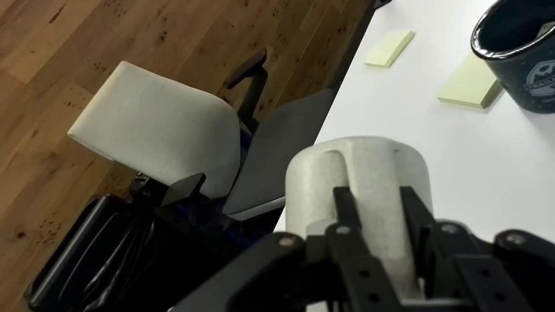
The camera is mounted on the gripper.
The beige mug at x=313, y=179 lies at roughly 0.17 m from the camera.
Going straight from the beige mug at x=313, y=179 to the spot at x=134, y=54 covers 2.19 m.
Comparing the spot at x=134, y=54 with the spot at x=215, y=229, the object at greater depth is the spot at x=134, y=54.
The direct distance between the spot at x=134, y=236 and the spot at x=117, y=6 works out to 1.24 m.
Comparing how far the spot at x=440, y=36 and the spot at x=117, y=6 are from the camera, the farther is the spot at x=117, y=6.
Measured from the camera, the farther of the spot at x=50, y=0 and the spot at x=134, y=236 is the spot at x=50, y=0.
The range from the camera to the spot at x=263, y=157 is 1.51 m.
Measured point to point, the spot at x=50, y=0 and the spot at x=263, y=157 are 1.32 m apart.
